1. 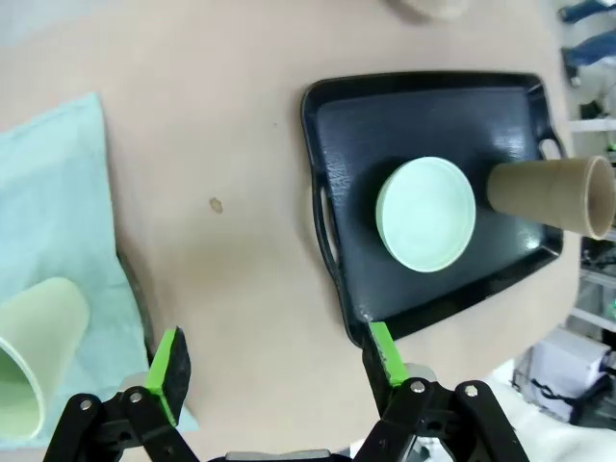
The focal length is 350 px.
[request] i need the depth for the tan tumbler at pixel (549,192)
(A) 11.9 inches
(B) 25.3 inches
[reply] A
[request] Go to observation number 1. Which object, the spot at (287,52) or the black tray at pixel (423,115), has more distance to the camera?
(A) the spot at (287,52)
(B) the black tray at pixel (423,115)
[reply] B
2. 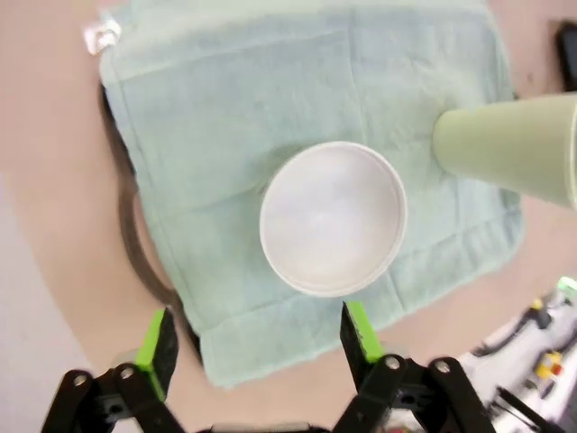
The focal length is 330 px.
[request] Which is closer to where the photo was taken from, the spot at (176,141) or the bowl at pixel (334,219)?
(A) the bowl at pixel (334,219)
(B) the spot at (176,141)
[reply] B
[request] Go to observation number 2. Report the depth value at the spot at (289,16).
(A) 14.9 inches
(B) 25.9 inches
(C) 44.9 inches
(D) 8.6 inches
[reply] D
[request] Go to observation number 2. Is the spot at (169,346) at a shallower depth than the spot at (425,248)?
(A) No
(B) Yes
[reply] B
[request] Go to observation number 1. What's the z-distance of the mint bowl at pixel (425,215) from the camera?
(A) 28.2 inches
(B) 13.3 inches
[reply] B
